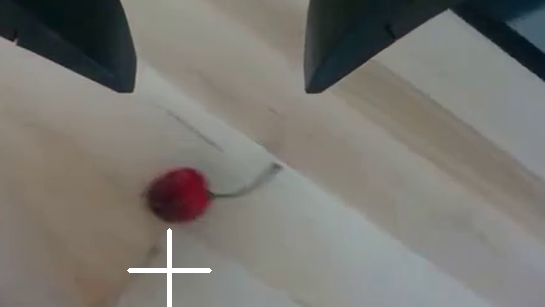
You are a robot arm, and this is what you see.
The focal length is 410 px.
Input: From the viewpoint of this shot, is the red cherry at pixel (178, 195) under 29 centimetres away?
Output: Yes
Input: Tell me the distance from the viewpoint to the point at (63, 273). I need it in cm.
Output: 13.3 centimetres
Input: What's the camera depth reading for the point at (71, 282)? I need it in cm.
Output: 13.3 centimetres
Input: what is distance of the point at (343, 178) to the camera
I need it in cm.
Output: 18.2 centimetres
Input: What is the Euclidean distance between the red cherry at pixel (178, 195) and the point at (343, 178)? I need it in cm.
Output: 7.6 centimetres
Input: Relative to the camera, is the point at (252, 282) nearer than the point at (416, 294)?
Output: Yes
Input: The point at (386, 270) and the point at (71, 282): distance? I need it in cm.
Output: 12.3 centimetres
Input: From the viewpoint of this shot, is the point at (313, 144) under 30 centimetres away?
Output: Yes
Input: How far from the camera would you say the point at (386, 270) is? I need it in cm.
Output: 17.7 centimetres
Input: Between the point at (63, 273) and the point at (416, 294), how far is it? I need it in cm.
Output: 13.9 centimetres
